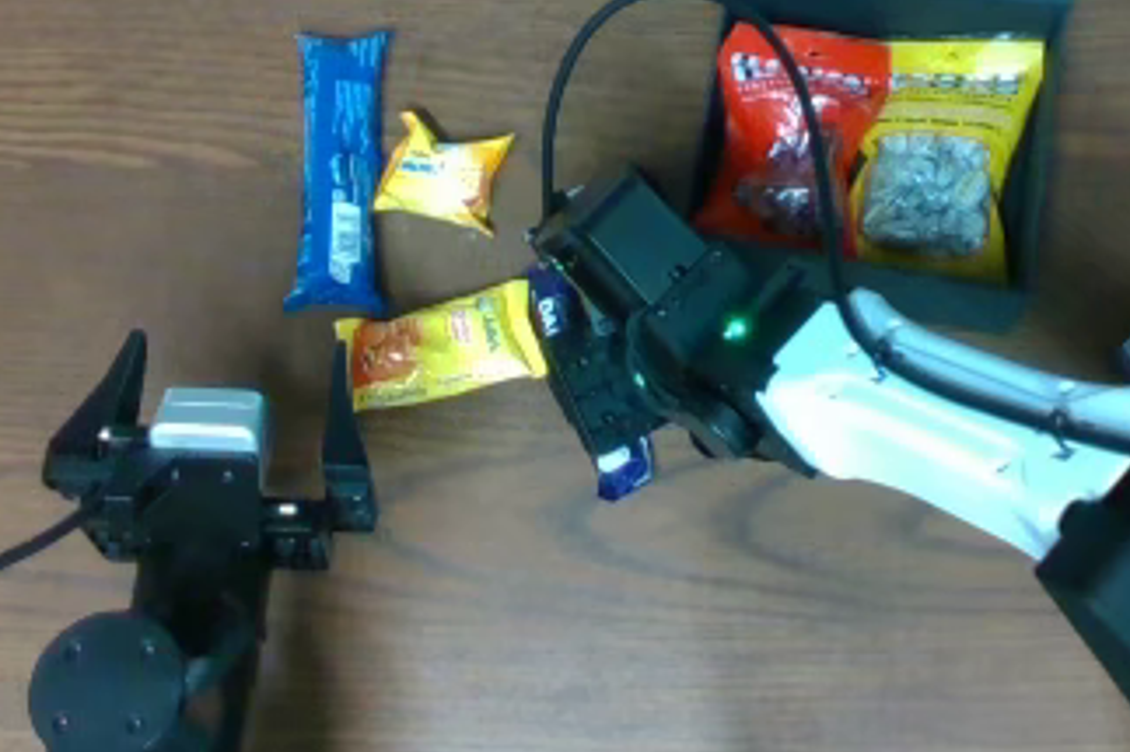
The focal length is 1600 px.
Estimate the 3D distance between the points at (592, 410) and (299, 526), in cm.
16.9
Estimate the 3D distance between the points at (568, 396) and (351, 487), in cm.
12.6
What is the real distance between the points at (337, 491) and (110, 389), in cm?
11.0
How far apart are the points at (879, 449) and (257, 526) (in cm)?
28.0
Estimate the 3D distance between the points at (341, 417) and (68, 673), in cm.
17.1
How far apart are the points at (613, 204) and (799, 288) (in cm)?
9.0
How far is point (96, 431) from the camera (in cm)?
69.5
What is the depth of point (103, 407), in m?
0.705
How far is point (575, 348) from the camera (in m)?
0.801
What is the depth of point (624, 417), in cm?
80.8
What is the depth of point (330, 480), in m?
0.708
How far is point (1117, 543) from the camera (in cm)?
46.2
